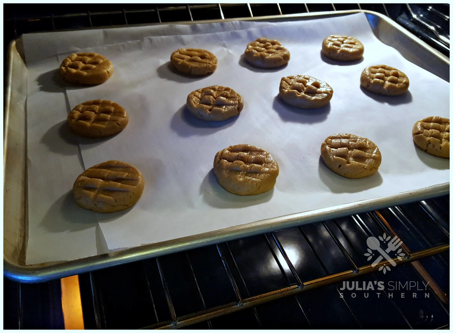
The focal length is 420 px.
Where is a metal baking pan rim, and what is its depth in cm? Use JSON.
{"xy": [209, 239], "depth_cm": 29.6}
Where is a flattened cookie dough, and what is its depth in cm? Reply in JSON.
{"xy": [108, 187], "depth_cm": 32.8}
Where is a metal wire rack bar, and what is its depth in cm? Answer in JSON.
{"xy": [305, 284], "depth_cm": 29.9}
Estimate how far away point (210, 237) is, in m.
0.296
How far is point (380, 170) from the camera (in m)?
0.365
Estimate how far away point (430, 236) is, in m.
0.383
